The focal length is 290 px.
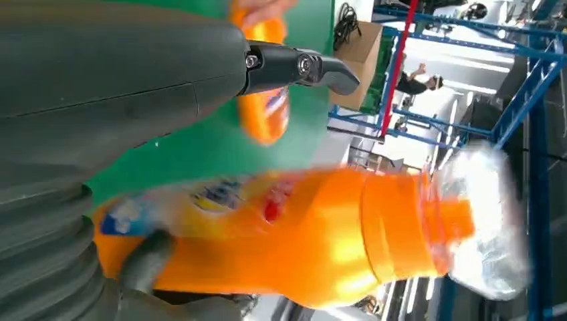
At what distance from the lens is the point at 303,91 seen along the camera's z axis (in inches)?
30.74

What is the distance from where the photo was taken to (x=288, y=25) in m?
0.573
